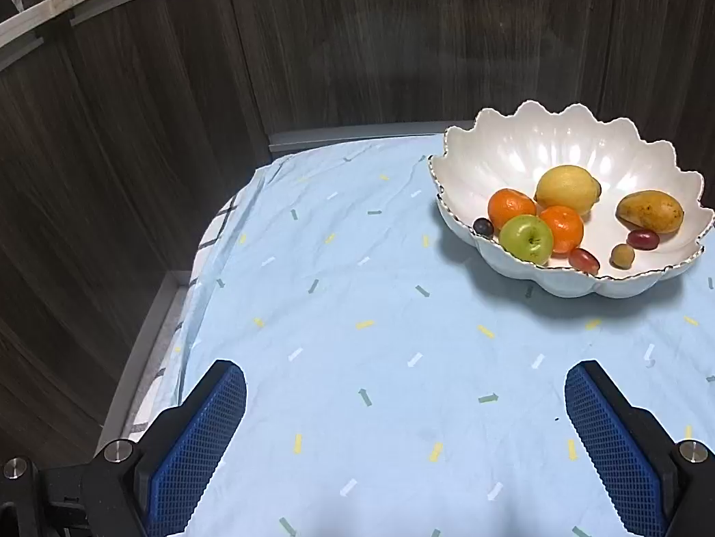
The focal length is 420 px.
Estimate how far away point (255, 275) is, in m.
0.388
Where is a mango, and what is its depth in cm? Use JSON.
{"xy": [649, 211], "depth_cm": 35.8}
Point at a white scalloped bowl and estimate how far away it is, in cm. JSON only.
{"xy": [547, 152], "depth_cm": 47.3}
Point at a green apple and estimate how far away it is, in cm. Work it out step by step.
Position in the image: (526, 237)
Edge pixels: (503, 226), (552, 250)
Size in the image = sqrt((552 - 503)^2 + (250 - 226)^2) = 55 px
Physical size: about 4.6 cm
Depth = focal length * physical size / size in the image = 420 * 4.6 / 55 = 35.1 cm
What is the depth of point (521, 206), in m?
0.377
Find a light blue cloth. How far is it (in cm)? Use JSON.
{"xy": [397, 365], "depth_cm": 31.6}
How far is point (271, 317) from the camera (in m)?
0.351
